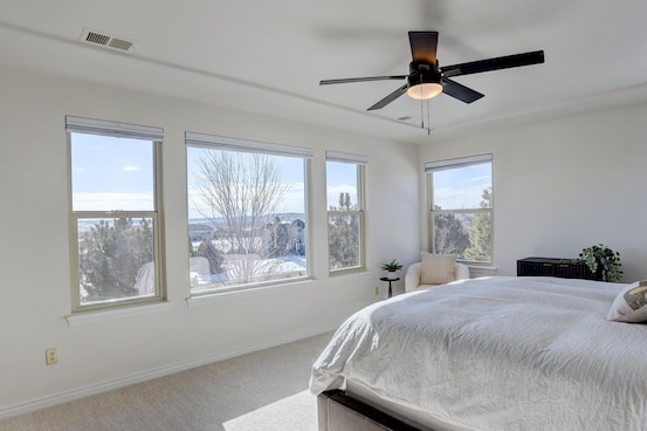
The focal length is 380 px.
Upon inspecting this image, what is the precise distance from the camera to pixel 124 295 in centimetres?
314

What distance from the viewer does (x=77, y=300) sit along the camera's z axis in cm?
290

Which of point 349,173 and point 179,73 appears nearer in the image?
point 179,73

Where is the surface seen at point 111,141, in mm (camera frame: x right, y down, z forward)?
(-1741, -609, 3128)

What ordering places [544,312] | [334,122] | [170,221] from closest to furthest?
[544,312] → [170,221] → [334,122]

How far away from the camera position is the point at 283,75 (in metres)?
3.00

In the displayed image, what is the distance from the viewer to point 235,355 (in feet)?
11.9

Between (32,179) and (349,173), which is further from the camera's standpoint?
(349,173)

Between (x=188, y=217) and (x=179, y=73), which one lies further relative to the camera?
(x=188, y=217)

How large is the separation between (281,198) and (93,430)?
258 cm

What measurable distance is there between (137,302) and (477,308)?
8.73 feet

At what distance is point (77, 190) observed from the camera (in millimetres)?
2951

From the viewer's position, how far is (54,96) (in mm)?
2809

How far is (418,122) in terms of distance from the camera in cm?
451

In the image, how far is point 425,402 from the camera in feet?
5.40

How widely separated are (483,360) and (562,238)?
3.51 m

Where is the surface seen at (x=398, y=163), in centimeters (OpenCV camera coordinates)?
(106, -73, 540)

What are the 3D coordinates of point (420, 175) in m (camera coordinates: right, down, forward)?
(1.45, -0.60, 5.70)

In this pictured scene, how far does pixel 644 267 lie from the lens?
12.5ft

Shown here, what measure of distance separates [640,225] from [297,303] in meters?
3.59

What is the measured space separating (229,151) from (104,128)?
3.73 ft

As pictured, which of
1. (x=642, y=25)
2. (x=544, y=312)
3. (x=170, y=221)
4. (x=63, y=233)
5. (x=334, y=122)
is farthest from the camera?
(x=334, y=122)

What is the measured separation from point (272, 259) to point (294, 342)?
919mm
